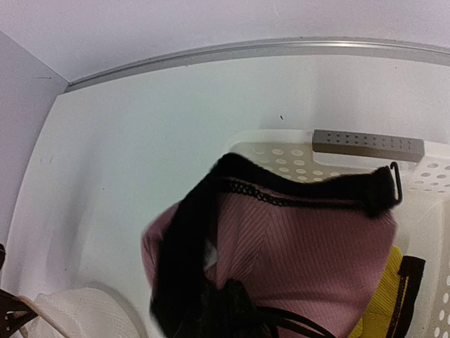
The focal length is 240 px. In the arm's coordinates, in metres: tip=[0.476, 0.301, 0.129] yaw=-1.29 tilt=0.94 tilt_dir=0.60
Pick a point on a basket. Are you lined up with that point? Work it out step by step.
Basket: pixel (299, 155)
Spot straight below the gripper: (277, 277)
Gap right in the image ≈ 0.035 m
Gap up in the image ≈ 0.086 m
Image right, in the arm's axes = (cos(yaw), sin(yaw)) = (cos(-1.29), sin(-1.29)) = (0.277, -0.961)
Image up, in the arm's axes = (-sin(yaw), cos(yaw)) = (0.961, 0.277)
Move = gap right × image right + gap up × image up = 0.035 × (0.277, -0.961) + 0.086 × (0.961, 0.277) = (0.092, -0.010) m
New position = tip + move = (0.476, 0.301) + (0.092, -0.010) = (0.568, 0.291) m
Distance to move = √(0.092² + (-0.010)²) = 0.093 m
Lined up (within 0.02 m)? 0.093 ≥ 0.02, so no
